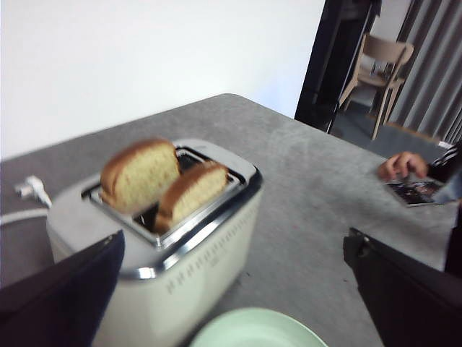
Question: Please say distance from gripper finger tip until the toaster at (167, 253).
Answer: 19.8 cm

